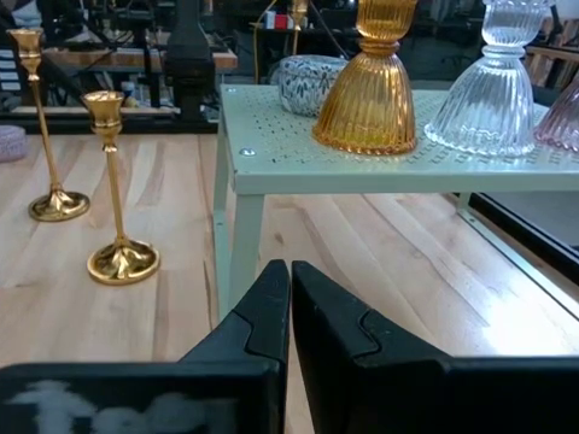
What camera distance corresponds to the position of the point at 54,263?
354 mm

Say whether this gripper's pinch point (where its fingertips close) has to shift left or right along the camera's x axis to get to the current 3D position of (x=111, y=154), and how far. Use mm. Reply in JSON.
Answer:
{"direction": "left", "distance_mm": 148}

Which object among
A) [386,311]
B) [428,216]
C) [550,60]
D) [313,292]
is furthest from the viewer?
[550,60]

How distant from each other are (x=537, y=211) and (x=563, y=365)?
1.763 feet

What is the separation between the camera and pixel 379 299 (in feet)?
1.18

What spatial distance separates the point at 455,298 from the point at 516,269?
0.10 metres

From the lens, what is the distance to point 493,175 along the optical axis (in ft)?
0.77

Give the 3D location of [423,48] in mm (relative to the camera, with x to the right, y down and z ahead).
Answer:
(1626, -2049, 4881)

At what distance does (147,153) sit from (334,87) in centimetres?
44.1

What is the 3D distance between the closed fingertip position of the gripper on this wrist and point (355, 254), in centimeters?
31.5

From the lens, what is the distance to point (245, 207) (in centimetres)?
20.8

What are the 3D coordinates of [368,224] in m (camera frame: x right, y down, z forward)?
(0.093, 0.009, 0.476)

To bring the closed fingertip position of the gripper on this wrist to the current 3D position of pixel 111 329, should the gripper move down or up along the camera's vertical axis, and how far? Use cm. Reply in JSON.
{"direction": "down", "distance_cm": 6.9}

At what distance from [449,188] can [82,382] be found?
0.23 m

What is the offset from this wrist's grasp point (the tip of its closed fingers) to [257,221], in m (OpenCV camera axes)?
(-0.020, -0.016, 0.104)

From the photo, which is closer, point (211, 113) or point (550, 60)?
point (211, 113)

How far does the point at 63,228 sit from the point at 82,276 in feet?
0.31

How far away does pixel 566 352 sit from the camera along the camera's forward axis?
32.6 cm

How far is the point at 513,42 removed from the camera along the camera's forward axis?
0.807ft

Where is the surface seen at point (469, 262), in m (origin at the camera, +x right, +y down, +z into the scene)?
(0.189, 0.048, 0.427)

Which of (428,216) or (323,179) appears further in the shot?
(428,216)

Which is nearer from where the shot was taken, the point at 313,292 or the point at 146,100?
the point at 313,292

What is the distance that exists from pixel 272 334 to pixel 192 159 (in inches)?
22.39

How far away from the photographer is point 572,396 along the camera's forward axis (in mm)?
36

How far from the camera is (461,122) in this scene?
263mm

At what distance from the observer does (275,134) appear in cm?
26.1

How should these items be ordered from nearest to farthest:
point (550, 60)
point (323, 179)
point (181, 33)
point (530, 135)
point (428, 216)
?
1. point (323, 179)
2. point (530, 135)
3. point (428, 216)
4. point (181, 33)
5. point (550, 60)
